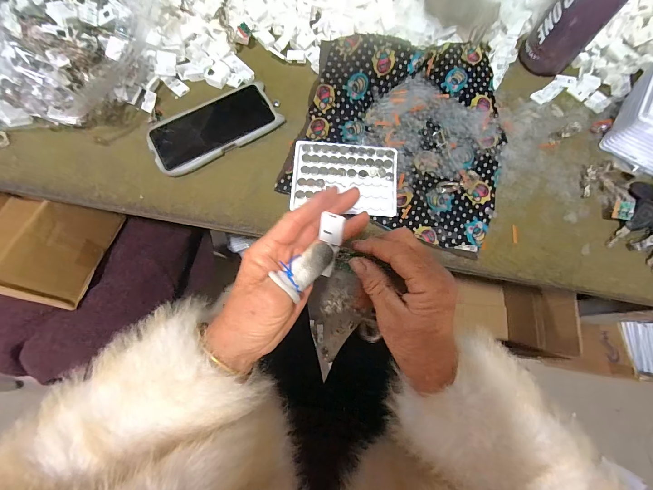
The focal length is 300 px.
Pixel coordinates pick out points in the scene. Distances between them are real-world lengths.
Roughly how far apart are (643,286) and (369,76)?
42.3 cm

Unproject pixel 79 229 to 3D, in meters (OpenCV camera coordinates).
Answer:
(-0.411, -0.025, 0.504)

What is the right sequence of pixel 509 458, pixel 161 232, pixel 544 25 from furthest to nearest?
pixel 161 232, pixel 544 25, pixel 509 458

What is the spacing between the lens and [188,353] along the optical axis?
226 mm

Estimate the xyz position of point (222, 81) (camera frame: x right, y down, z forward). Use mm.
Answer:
(-149, -235, 437)

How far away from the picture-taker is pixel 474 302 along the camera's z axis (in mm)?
1171

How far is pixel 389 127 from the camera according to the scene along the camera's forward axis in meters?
0.42

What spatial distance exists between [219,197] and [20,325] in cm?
47.2

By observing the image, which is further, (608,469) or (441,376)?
(608,469)

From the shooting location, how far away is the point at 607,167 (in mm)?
394

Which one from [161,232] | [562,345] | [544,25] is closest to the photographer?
[544,25]

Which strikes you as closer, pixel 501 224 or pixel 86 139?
pixel 501 224

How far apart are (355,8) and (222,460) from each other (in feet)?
1.75

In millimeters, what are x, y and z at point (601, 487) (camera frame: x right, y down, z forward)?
(210, 185, 232)

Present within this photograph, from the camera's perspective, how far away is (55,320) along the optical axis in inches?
21.58

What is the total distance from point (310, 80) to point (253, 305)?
0.36 metres

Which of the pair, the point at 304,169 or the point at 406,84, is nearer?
the point at 304,169

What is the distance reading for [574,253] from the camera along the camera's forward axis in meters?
0.37

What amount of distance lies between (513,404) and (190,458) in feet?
0.75

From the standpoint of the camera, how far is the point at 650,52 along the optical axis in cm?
42.0

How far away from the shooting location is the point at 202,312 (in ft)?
0.90

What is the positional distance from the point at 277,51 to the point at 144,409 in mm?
473

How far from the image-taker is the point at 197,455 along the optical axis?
0.20 metres
